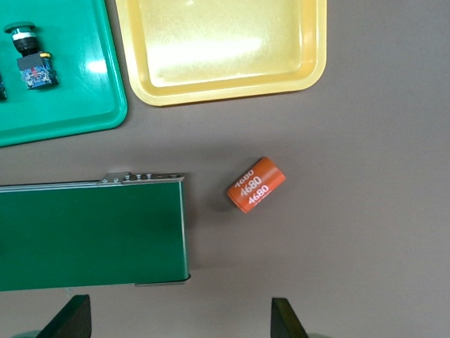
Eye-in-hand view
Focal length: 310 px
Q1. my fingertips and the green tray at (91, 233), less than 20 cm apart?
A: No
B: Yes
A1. A

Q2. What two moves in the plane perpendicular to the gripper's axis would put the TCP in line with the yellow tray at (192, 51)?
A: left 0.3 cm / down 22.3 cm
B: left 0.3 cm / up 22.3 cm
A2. B

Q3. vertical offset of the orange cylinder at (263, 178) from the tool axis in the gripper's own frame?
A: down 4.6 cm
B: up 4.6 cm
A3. B

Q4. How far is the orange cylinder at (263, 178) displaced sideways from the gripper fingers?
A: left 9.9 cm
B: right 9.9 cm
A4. B

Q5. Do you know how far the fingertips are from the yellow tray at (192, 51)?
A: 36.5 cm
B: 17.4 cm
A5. A

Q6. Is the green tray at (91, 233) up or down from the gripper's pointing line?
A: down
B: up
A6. A

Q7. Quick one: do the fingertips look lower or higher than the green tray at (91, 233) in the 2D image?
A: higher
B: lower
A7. B

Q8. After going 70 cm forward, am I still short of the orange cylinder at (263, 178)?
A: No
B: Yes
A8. A

